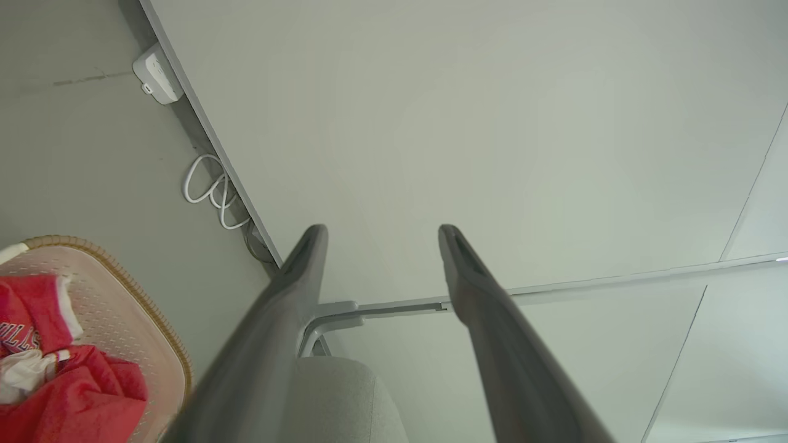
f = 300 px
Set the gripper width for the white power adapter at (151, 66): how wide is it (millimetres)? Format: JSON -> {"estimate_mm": 62}
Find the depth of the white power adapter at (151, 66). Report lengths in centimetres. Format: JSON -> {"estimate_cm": 57.1}
